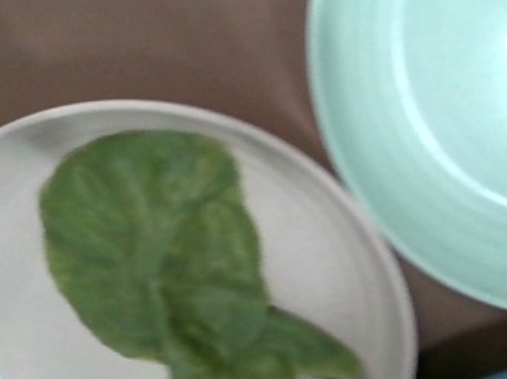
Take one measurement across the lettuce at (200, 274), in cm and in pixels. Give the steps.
True size ≈ 7.6 cm
Endpoints: (98, 338), (259, 239)
Size in pixels = √((259 - 98)² + (338 - 239)²) = 189 px
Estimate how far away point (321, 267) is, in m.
0.260
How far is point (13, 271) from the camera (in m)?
0.268
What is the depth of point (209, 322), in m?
0.252
